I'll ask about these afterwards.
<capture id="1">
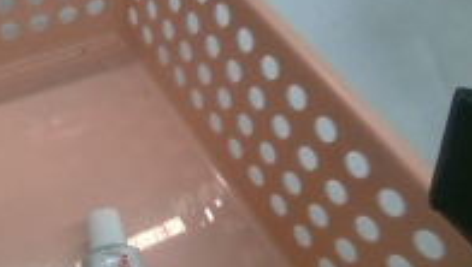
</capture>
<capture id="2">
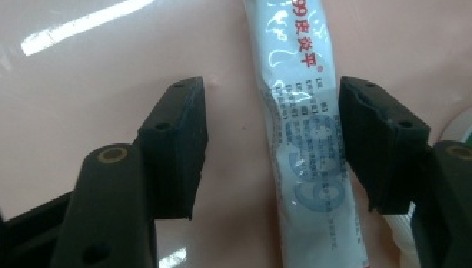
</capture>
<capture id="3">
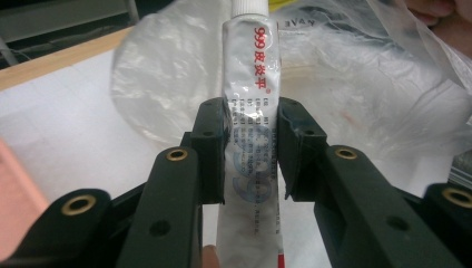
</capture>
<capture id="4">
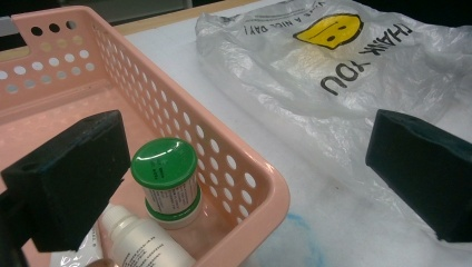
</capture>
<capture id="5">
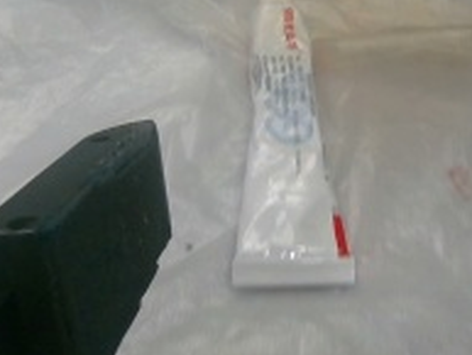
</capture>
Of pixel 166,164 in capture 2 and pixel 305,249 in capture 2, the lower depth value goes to pixel 166,164 in capture 2.
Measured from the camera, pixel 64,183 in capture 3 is 23 cm away.
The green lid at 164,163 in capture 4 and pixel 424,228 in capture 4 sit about 20 cm from each other.
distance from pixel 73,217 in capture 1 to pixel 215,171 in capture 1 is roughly 7 cm
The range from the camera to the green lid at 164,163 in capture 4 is 15 cm.
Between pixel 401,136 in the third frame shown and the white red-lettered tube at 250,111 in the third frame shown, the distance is 28 cm.
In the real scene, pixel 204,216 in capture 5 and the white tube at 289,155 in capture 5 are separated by 3 cm, point to point.
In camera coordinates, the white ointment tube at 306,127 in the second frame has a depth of 9 cm.
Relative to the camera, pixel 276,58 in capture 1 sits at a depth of 18 cm.
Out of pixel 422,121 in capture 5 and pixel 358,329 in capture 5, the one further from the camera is pixel 422,121 in capture 5.
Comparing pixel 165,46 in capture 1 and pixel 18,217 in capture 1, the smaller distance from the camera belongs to pixel 18,217 in capture 1.
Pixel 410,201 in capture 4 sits 7 cm from the camera.
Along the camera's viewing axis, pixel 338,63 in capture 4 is 31 cm out.
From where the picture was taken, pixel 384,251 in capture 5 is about 16 cm away.
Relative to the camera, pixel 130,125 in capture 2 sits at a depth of 11 cm.
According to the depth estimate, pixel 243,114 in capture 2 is 11 cm from the camera.
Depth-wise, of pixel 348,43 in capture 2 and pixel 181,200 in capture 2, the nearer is pixel 181,200 in capture 2.
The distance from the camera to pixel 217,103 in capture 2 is 11 cm.
